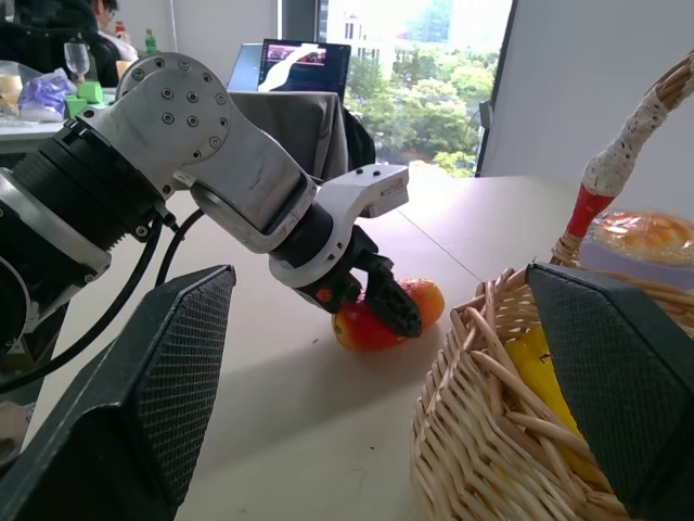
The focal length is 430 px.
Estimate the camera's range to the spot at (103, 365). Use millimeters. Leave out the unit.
61

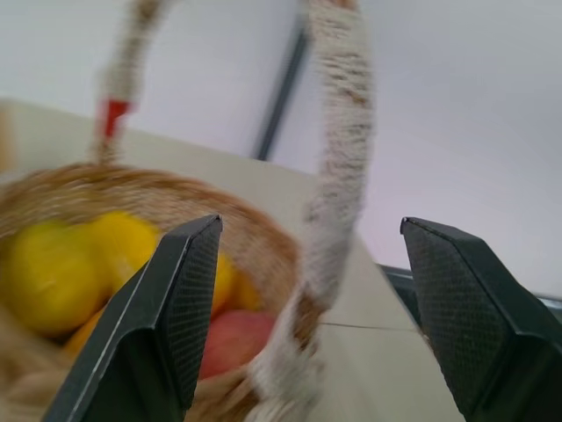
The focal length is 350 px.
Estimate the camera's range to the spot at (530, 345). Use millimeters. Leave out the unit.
56

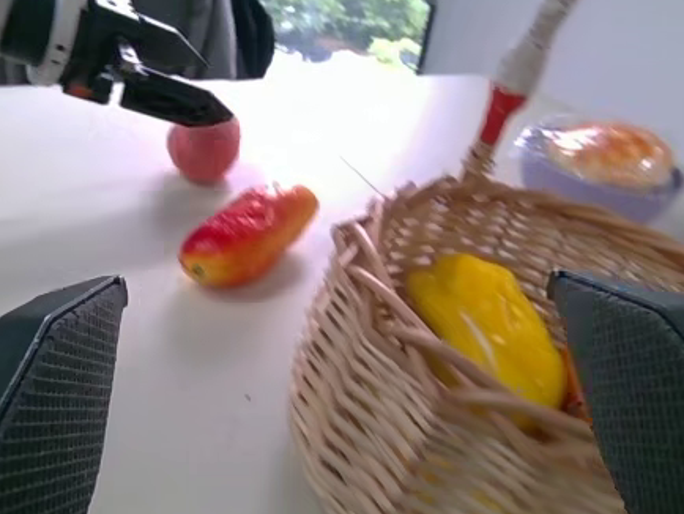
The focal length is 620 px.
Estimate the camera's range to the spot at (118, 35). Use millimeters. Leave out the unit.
366

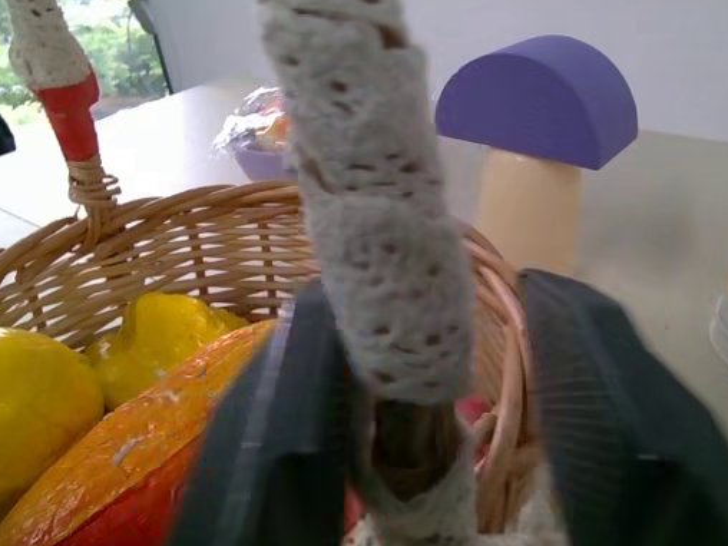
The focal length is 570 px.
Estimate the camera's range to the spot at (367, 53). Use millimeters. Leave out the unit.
56

